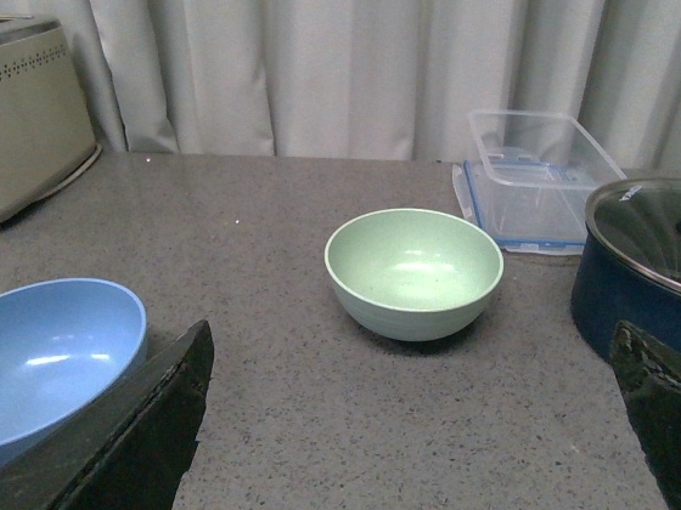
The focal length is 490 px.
gap fingertips the bowl near x=415, y=272: 32.7 centimetres
